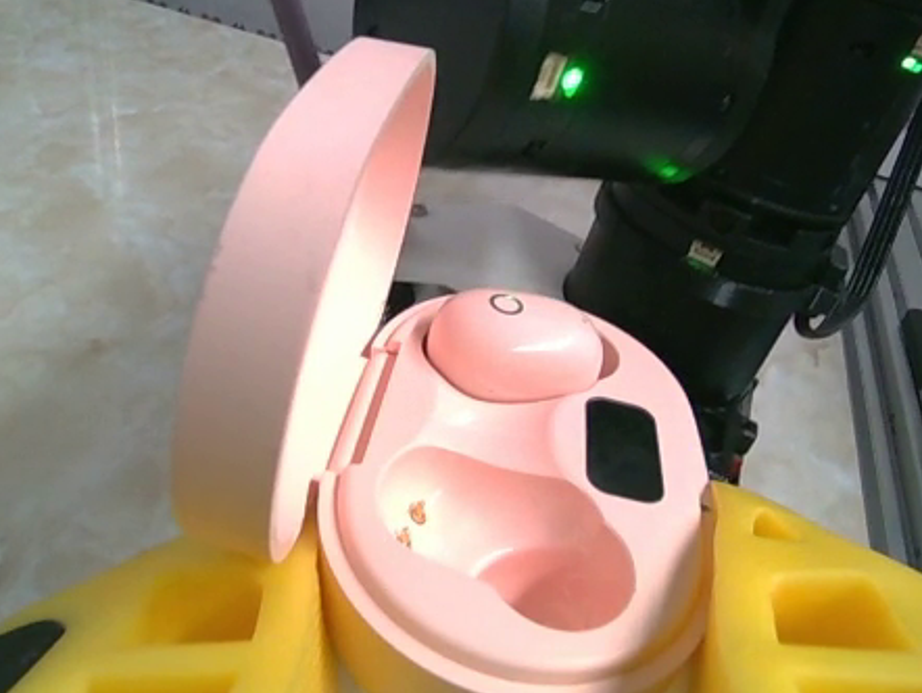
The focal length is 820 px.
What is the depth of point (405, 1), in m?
0.144
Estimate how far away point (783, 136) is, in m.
0.174
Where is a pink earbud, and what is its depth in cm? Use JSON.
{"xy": [505, 347], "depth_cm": 9.3}
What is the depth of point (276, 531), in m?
0.066
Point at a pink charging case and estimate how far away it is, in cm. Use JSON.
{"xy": [491, 453], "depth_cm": 8.4}
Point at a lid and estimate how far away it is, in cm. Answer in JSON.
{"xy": [301, 270], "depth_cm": 5.8}
